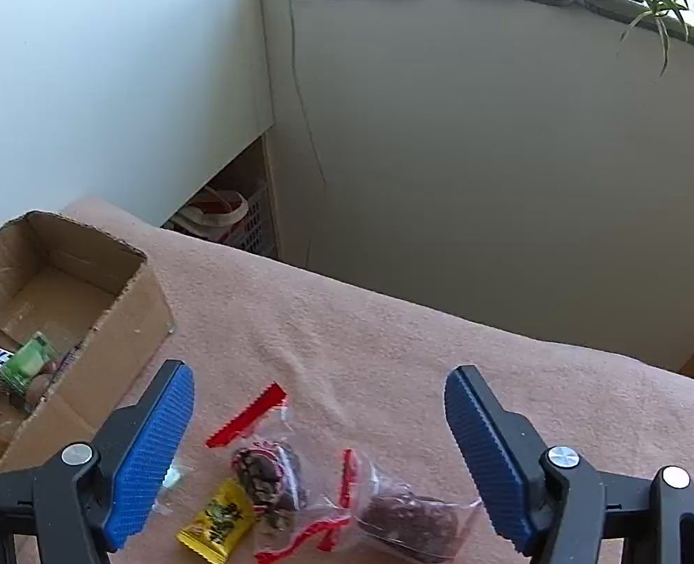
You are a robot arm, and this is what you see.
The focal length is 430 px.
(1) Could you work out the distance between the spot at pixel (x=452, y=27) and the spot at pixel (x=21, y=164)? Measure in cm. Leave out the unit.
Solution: 55.4
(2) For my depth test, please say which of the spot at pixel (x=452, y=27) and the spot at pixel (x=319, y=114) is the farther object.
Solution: spot at pixel (x=319, y=114)
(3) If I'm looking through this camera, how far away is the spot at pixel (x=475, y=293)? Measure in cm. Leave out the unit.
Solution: 79.1
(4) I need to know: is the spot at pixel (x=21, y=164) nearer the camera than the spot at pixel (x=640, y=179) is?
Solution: yes
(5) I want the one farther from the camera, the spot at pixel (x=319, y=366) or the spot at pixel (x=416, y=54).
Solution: spot at pixel (x=416, y=54)
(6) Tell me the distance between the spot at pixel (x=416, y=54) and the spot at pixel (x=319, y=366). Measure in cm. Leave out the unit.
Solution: 48.7
